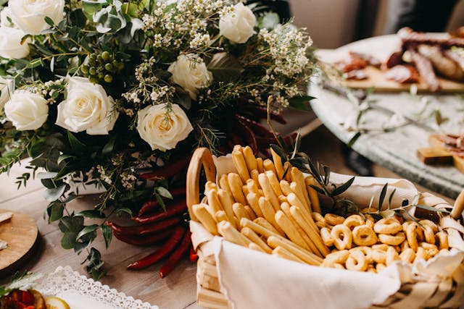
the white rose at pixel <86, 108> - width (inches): 3.1
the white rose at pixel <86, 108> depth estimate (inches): 35.0
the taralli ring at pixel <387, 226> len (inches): 1.4
